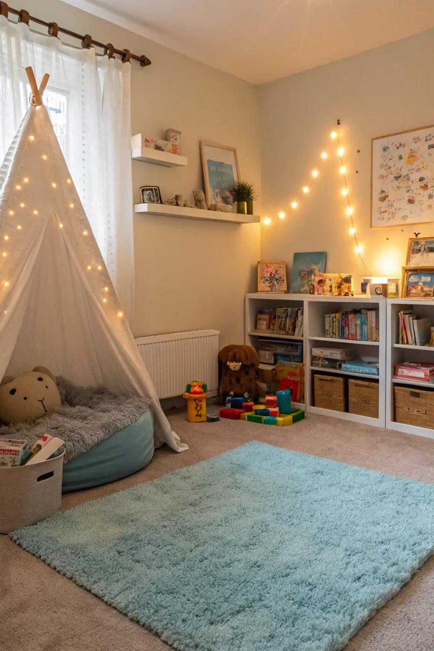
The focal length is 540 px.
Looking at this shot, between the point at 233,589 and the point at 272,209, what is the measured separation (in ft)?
11.9

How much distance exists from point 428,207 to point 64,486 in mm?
3043

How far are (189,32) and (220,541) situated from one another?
3.42 meters

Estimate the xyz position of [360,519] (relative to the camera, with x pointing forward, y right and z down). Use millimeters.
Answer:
(2362, 622, 845)

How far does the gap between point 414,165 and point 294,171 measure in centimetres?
109

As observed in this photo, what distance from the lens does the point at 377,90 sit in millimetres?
4133

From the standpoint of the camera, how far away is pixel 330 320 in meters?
4.19

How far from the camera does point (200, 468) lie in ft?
9.79

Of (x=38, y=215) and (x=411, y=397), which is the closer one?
(x=38, y=215)

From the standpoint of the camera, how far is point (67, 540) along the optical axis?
217cm

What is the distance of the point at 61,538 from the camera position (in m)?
2.19

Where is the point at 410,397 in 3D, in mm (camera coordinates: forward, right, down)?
(3690, 1313, 492)

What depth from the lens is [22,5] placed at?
3.19 metres

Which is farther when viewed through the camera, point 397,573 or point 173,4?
point 173,4

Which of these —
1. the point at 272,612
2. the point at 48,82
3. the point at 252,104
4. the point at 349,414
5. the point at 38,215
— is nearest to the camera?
the point at 272,612

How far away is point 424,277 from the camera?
12.1 ft

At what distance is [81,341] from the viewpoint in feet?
11.1

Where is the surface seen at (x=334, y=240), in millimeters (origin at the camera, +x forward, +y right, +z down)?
(4450, 970, -700)

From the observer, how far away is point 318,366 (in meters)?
4.21

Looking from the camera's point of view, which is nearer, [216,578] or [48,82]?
[216,578]

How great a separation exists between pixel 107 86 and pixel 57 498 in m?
2.63

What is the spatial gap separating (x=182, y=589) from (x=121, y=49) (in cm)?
343

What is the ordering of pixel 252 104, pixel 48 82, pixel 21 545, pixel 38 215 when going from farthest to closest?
pixel 252 104 > pixel 48 82 > pixel 38 215 > pixel 21 545
